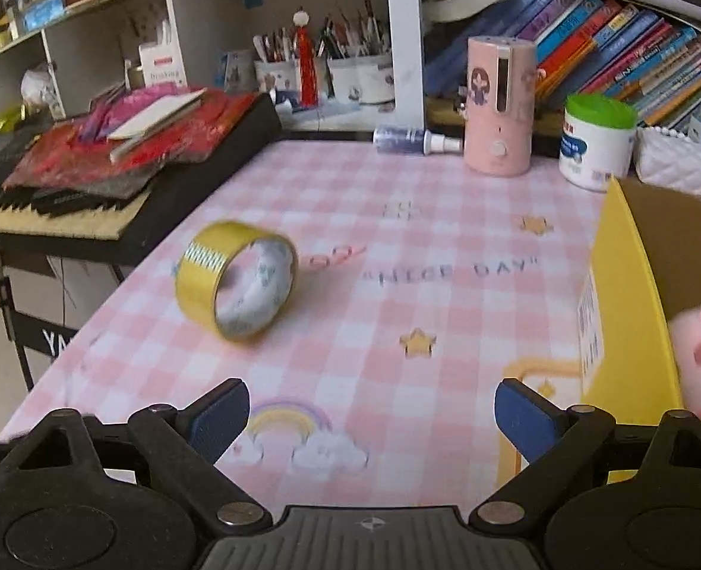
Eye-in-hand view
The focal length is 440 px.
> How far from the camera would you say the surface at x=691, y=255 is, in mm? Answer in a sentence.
The z-distance from the camera to the surface at x=691, y=255 is 258mm.
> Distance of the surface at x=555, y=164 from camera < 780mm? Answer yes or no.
yes
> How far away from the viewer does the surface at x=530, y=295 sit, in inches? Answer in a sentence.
Along the camera's viewing axis, the surface at x=530, y=295 is 13.8in out.
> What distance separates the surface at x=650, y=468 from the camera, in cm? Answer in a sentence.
In camera coordinates, the surface at x=650, y=468 has a depth of 6.0cm.
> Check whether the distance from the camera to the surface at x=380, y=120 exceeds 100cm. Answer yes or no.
no
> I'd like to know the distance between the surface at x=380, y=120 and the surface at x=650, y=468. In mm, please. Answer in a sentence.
The distance from the surface at x=380, y=120 to the surface at x=650, y=468 is 714mm.
